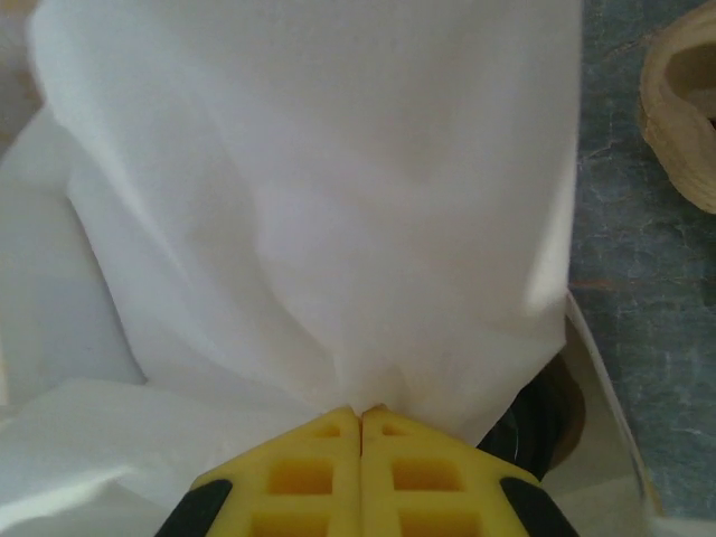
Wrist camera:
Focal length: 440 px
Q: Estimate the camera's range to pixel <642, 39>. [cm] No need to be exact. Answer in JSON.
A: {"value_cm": 29}
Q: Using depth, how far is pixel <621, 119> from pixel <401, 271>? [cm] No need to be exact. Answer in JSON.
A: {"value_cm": 28}
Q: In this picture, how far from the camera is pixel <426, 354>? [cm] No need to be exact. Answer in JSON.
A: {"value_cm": 9}
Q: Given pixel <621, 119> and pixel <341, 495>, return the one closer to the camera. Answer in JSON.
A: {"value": "pixel <341, 495>"}
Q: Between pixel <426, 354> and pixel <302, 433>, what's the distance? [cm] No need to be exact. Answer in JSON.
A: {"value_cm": 3}
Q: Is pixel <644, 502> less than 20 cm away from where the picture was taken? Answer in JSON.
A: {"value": false}
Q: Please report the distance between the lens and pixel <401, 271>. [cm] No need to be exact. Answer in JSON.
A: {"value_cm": 10}
